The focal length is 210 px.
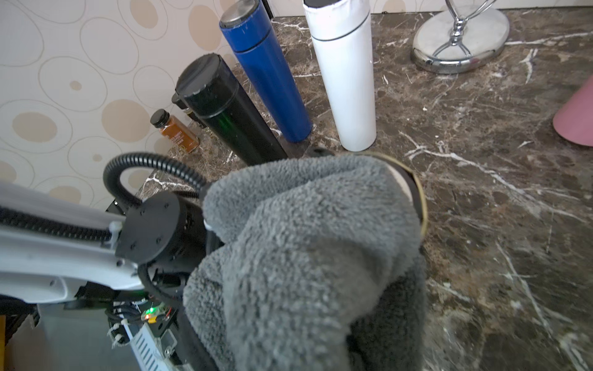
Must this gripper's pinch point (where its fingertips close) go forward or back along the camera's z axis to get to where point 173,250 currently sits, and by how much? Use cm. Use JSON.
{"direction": "forward", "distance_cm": 6.8}

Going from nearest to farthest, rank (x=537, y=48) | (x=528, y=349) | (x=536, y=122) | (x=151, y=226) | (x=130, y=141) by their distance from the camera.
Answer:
1. (x=151, y=226)
2. (x=528, y=349)
3. (x=536, y=122)
4. (x=537, y=48)
5. (x=130, y=141)

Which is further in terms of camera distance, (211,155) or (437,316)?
(211,155)

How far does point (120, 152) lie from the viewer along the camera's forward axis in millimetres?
557

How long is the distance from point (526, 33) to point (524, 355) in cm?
45.0

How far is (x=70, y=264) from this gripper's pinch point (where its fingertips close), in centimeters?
19.1

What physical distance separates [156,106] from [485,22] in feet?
2.495

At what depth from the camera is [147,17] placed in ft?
1.663

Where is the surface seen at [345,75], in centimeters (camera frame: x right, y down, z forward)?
(5.9, -11.9, 24.3)

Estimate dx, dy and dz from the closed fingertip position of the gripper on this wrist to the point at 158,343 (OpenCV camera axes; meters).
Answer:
(-0.232, 0.200, 0.253)

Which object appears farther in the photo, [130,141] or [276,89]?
[130,141]

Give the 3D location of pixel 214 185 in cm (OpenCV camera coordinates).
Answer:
(-3.1, 0.0, 7.9)

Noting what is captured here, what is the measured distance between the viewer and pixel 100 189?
0.552 meters

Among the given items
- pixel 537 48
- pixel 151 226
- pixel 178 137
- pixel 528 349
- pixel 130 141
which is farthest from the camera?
pixel 130 141

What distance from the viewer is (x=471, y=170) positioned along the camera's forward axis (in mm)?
292

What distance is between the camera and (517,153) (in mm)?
280

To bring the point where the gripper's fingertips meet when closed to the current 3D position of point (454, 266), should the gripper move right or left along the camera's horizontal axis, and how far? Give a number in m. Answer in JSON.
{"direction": "right", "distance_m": 0.195}

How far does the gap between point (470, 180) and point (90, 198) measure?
82.4 centimetres

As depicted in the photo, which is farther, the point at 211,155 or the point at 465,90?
the point at 211,155

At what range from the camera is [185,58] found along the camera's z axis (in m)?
0.598

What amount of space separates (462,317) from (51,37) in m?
0.807

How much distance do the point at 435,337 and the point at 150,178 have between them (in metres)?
0.673

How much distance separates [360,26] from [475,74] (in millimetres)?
283

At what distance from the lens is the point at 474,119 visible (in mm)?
320

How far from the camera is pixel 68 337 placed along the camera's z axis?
432 mm

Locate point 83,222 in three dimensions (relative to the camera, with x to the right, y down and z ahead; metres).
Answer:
(-0.170, 0.029, 0.165)

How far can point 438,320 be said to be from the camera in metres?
0.239
